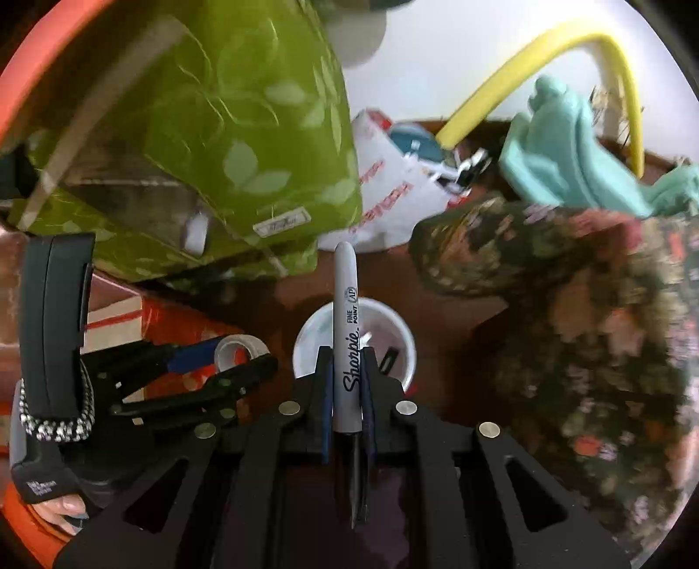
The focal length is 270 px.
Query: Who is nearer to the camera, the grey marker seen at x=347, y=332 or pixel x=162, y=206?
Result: the grey marker seen at x=347, y=332
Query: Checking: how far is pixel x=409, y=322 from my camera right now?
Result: about 58.3 centimetres
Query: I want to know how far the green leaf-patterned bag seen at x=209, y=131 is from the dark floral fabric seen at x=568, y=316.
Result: about 30.0 centimetres
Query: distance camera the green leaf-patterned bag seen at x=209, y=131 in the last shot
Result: about 14.9 centimetres
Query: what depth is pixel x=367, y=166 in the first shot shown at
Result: about 46.4 centimetres
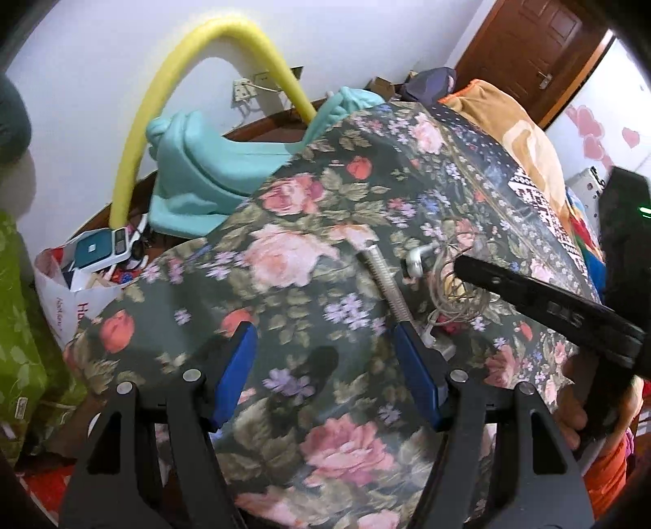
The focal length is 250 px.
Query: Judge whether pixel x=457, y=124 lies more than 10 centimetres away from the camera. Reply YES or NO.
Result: YES
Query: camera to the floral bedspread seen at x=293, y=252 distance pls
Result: about 16.5 centimetres
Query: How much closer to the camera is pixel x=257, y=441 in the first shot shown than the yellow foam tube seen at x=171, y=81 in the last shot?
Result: 34.5 centimetres
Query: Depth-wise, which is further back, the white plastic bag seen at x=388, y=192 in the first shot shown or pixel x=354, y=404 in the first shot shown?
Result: the white plastic bag seen at x=388, y=192 in the first shot shown
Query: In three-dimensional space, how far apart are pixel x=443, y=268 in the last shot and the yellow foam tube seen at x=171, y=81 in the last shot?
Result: about 69.7 centimetres
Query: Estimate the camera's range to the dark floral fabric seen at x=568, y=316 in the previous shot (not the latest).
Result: about 15.5 centimetres
